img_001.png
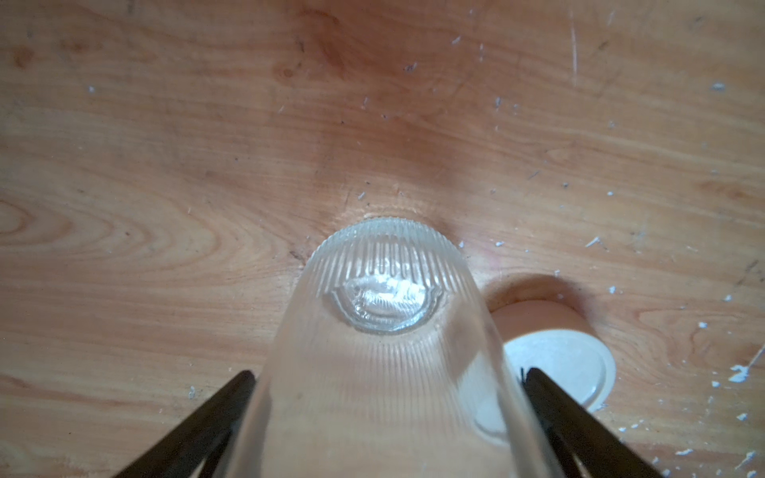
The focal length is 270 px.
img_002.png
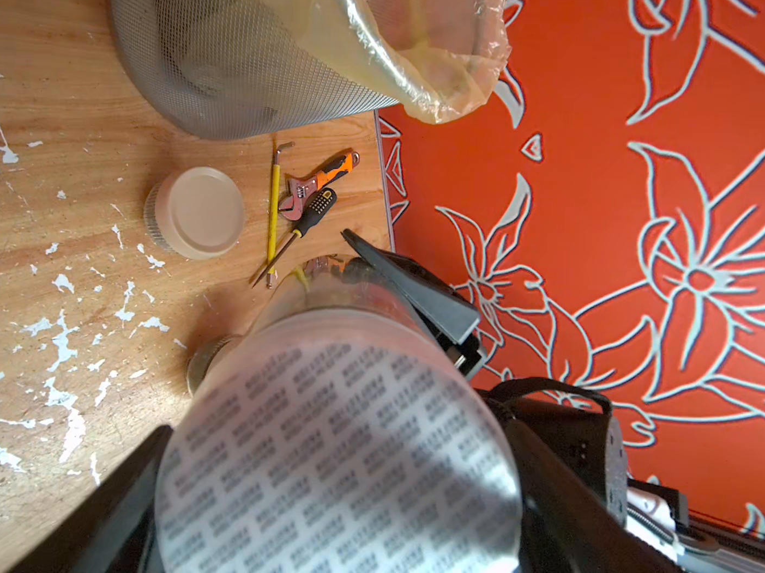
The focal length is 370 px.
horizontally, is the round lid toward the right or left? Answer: left
